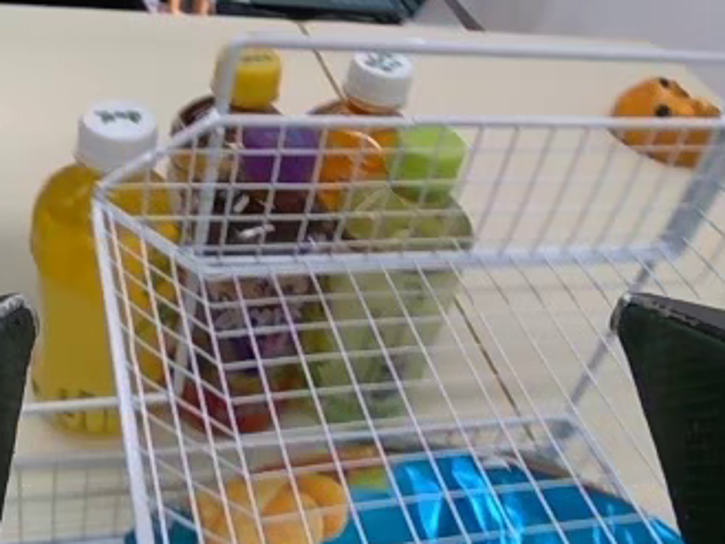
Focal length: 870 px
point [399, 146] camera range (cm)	36.5
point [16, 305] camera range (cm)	9.5
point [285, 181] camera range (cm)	34.1
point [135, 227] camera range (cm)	25.3
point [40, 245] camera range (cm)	33.9
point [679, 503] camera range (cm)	9.7
